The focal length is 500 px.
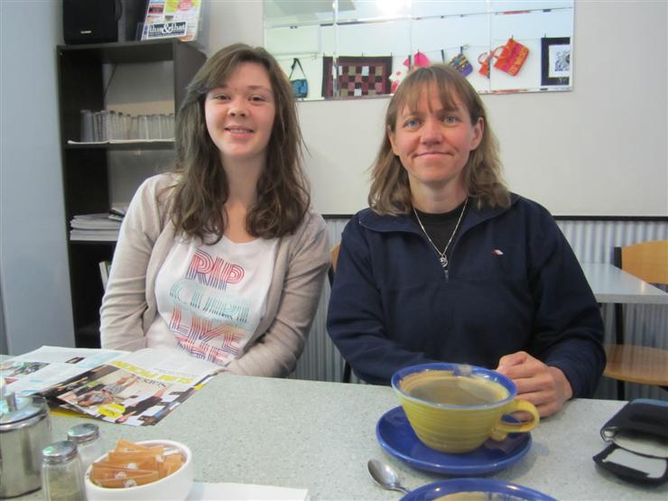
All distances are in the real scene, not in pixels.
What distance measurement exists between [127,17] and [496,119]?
1939mm

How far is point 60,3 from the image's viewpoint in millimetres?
2543

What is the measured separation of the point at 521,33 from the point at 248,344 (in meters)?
1.99

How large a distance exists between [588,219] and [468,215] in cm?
153

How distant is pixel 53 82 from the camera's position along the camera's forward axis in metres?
2.51

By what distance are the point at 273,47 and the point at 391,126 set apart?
169 centimetres

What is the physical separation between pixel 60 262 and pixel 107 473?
236cm

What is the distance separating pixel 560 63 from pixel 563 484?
7.32ft

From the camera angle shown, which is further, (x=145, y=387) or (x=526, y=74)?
(x=526, y=74)

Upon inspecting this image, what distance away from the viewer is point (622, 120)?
7.59 feet

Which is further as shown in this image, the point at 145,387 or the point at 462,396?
the point at 145,387

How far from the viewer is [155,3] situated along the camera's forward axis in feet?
8.25

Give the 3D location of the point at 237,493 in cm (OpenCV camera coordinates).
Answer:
(-11, 28, 56)

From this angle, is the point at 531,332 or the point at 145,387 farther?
the point at 531,332

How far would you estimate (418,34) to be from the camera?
2.44 m

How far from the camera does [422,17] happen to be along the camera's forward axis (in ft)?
7.96

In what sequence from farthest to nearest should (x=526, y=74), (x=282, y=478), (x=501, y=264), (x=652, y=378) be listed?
(x=526, y=74), (x=652, y=378), (x=501, y=264), (x=282, y=478)

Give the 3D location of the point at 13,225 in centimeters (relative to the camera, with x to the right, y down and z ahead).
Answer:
(-147, -12, 227)

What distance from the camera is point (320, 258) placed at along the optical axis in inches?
53.7

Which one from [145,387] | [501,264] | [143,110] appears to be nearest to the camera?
[145,387]

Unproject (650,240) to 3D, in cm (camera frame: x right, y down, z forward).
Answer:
(148, -5, 231)

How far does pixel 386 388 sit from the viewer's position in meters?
0.86

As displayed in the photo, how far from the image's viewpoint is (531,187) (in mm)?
2439
